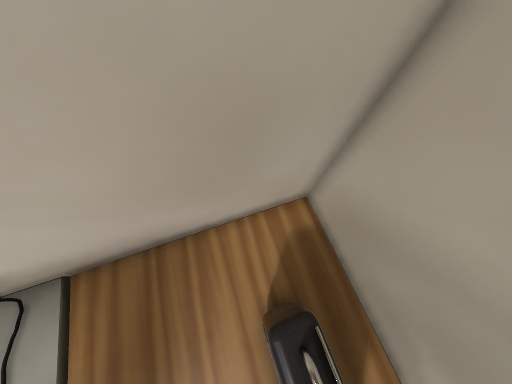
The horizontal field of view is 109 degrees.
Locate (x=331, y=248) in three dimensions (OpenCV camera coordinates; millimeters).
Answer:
(195, 146, 477)

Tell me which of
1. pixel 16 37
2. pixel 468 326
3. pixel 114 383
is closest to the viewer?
pixel 16 37

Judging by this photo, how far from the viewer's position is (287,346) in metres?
0.27

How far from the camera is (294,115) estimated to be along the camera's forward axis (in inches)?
8.57

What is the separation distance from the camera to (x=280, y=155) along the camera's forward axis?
289 mm

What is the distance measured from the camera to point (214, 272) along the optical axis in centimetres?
44.4

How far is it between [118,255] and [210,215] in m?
0.25

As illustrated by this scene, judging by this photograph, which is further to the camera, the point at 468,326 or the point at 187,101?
the point at 468,326

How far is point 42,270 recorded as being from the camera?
0.36m

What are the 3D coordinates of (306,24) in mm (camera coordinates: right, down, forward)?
(37, -122, 135)

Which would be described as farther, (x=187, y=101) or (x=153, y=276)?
(x=153, y=276)

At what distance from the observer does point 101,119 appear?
14.4 centimetres

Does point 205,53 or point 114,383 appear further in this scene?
point 114,383

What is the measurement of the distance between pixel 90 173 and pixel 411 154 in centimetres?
36.0

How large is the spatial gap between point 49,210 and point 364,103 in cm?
41.1

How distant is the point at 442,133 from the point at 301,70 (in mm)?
159

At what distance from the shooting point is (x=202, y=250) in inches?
18.22

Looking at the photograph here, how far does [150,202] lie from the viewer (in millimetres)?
278

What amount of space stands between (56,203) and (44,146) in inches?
3.88

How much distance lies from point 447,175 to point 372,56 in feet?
0.48

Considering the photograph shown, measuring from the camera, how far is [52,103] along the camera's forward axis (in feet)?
0.41

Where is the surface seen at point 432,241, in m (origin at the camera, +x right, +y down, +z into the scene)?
(0.221, 0.062, 0.231)

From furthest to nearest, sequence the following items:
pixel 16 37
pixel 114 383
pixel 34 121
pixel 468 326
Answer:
pixel 114 383 > pixel 468 326 > pixel 34 121 > pixel 16 37
